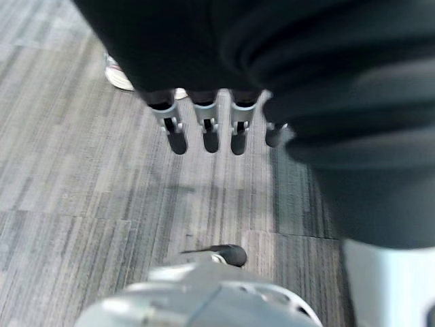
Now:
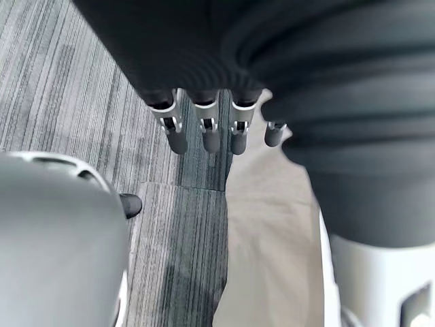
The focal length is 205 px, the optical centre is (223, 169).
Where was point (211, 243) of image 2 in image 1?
[318, 297]
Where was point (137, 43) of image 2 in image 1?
on the gripper
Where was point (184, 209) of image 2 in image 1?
[285, 258]
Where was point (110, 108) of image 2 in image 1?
[216, 164]
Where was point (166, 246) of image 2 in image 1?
hidden
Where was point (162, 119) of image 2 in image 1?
on the gripper
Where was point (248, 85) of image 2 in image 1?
on the gripper
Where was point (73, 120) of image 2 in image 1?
[189, 180]
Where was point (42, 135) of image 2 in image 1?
[169, 194]
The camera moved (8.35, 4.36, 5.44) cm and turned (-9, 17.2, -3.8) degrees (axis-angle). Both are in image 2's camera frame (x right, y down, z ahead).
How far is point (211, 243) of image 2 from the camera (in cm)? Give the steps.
Match in image 1: (318, 297)
Lens distortion: small
With the camera's turn undone = (318, 297) rotated by (9, -17.2, 3.8) degrees = (240, 251)
Disparity in x = 240 - 211 = 29 px
Pixels from centre = 240 - 223 = 17 px
Depth = (focal length * move right - pixels from centre * move ahead) / disparity = (205 * 8.35 - 17 * 5.44) / 29 = (1711.75 - 92.48) / 29 = 1619.27 / 29 = 55.8 cm
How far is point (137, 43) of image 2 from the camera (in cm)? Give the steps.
Match in image 1: it moves with the camera, so can't triangulate
Depth by eye ≈ 6.6 cm
